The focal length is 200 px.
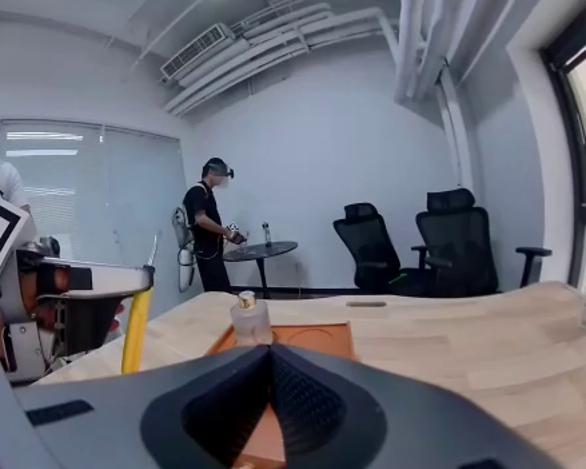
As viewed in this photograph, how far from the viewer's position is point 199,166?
2619 mm

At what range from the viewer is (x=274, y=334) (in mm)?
356

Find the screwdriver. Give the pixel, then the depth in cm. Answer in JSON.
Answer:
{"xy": [135, 332], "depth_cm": 14.1}

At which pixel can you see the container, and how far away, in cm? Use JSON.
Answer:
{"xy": [301, 340], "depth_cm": 33.6}

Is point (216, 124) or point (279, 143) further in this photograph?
point (216, 124)

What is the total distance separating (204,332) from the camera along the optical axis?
0.513 m

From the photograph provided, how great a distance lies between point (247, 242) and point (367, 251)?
4.939ft

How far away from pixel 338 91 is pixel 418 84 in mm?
814

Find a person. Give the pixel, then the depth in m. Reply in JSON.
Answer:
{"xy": [208, 225], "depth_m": 1.417}

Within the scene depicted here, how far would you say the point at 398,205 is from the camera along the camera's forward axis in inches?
74.42

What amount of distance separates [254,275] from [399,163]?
6.962ft

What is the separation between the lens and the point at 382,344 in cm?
38.3

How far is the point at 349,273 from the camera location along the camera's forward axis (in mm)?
2175

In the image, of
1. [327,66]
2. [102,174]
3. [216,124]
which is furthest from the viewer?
[216,124]

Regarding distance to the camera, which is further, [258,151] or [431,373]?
[258,151]

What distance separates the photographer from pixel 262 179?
7.694ft

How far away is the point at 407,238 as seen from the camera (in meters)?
1.896

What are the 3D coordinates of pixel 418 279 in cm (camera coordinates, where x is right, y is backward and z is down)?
(89.6, -131.1, 31.1)

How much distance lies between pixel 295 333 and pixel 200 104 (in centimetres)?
332.6

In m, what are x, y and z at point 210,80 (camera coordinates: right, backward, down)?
(-0.906, -1.901, -1.801)
